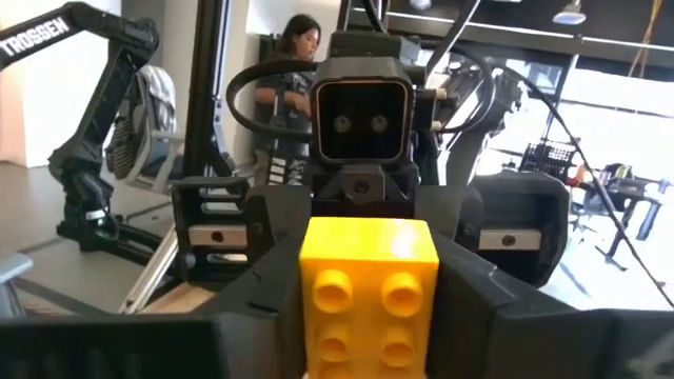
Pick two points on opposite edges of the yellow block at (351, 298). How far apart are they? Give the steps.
True size ≈ 3.0 cm
Edges: (303, 298), (432, 298)
Size in pixels = 432 − 303 = 129 px
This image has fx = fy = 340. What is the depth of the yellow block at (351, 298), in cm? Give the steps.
Depth = focal length × true size / size in pixels = 340 × 3.0 / 129 = 7.9 cm
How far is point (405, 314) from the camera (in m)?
0.076
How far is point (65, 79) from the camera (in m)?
2.971
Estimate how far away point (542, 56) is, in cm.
363.6
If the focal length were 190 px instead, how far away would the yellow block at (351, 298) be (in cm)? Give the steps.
Depth = focal length × true size / size in pixels = 190 × 3.0 / 129 = 4.4 cm
